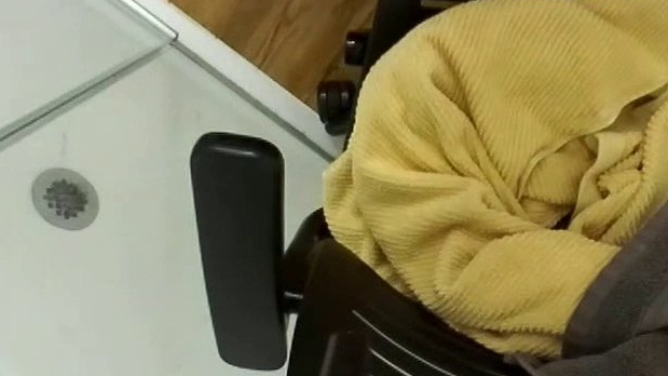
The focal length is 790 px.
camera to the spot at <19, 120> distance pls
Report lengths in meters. 0.893 m
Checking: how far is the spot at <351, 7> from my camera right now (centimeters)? 123.7 cm
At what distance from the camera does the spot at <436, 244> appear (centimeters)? 69.7 cm
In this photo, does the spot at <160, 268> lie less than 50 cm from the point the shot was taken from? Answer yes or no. no
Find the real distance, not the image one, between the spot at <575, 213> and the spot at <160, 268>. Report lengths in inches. 16.7 in
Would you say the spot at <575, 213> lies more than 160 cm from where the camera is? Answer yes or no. no
